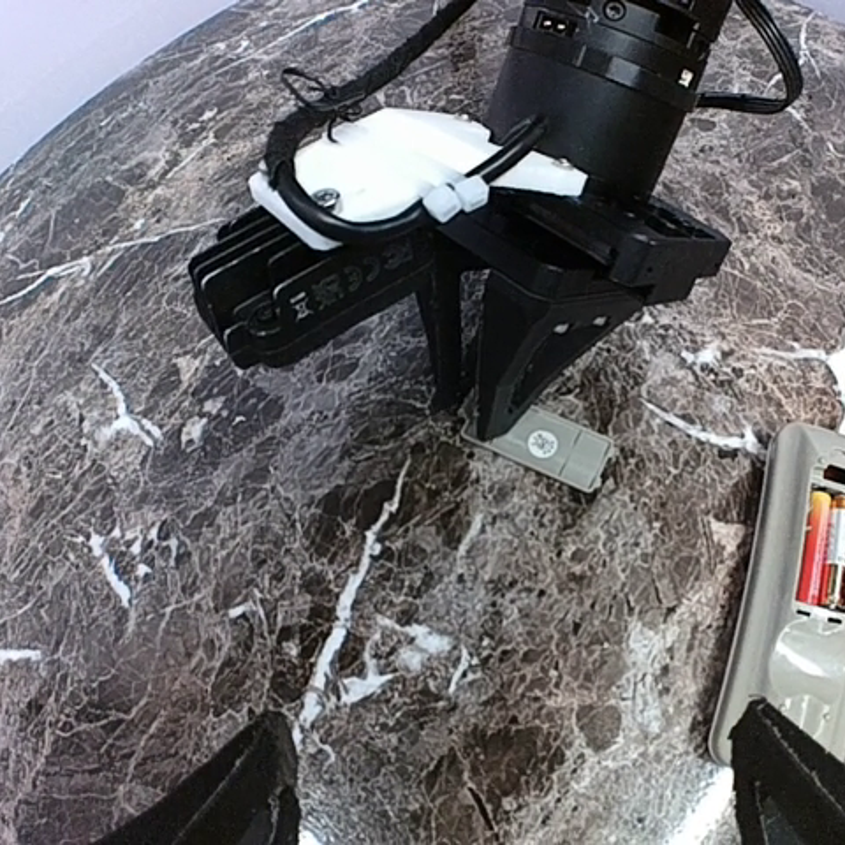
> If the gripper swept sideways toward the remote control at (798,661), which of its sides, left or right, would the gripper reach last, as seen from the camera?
Right
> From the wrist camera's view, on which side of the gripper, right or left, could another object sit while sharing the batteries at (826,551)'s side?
Right
